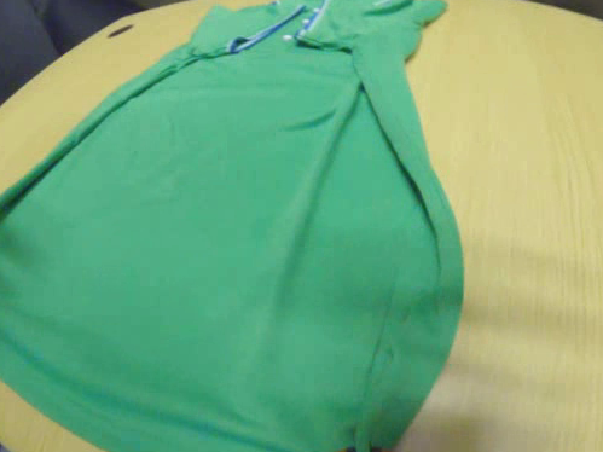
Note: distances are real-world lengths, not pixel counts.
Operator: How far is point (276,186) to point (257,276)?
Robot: 6.4 centimeters
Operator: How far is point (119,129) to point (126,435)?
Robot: 26.6 centimeters
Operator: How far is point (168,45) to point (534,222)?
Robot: 48.2 centimeters
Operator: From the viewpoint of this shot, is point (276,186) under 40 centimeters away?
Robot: yes
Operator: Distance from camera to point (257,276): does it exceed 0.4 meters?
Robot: no
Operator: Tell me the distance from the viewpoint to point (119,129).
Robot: 29.9 centimeters
